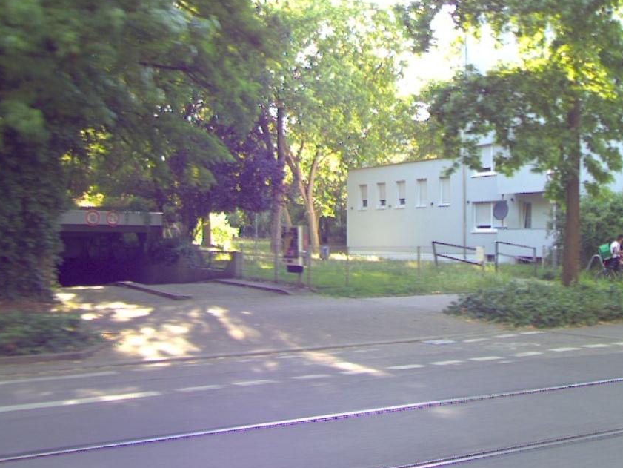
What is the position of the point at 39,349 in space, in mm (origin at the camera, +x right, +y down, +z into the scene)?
(-3663, 1492, 9759)

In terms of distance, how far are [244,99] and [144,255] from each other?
12.7 m

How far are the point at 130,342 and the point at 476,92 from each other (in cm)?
918

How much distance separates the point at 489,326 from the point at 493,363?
4.36 meters

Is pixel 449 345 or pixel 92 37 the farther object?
pixel 449 345

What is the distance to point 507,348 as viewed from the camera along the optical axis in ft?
33.5

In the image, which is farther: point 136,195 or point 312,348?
point 136,195

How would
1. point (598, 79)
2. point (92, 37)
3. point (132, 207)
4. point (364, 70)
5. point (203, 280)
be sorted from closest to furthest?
1. point (92, 37)
2. point (598, 79)
3. point (203, 280)
4. point (132, 207)
5. point (364, 70)

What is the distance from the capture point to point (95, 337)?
10.8 meters

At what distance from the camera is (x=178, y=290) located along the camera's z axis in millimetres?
17388

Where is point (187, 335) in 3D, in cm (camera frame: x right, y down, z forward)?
(-195, 153, 1147)

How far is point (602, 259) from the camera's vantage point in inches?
876

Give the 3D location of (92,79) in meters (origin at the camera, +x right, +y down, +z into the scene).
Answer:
(-3.15, -2.13, 10.39)

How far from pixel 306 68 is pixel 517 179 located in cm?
1586

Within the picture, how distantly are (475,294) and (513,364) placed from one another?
5963mm

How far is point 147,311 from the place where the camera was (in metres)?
14.1

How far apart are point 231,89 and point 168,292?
5706 millimetres

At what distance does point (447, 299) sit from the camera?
16577mm

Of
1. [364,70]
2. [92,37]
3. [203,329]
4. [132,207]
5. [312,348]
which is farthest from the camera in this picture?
[364,70]

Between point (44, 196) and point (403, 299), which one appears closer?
point (44, 196)

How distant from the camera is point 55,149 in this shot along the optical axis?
1478 centimetres

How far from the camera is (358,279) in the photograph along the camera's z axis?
795 inches

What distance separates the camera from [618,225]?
24399 millimetres
